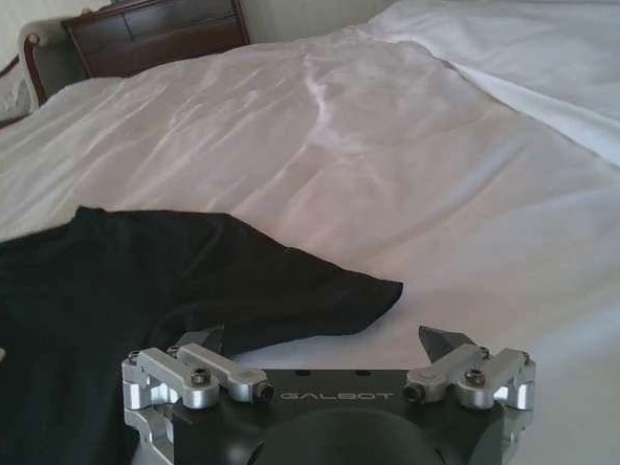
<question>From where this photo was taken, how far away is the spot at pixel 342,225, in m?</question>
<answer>0.363 meters</answer>
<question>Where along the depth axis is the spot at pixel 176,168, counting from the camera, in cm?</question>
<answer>55.6 centimeters</answer>
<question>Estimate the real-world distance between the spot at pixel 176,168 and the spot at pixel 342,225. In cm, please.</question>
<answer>29.8 centimeters</answer>
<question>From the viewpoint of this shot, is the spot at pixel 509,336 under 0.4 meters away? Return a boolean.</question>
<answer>true</answer>
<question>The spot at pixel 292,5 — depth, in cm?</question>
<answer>299.5 centimeters</answer>
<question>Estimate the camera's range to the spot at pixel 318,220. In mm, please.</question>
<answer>381 millimeters</answer>
